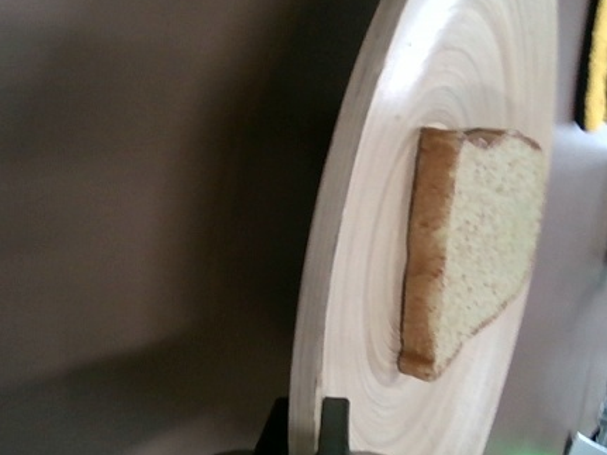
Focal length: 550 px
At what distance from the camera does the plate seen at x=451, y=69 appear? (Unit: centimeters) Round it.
23 cm
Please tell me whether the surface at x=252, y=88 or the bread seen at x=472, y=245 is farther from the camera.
the bread seen at x=472, y=245
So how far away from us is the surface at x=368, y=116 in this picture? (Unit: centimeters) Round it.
13 cm
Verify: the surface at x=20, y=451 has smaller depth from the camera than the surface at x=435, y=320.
yes
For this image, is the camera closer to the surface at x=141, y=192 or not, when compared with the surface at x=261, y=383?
yes
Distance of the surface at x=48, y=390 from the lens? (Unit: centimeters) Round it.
14 cm
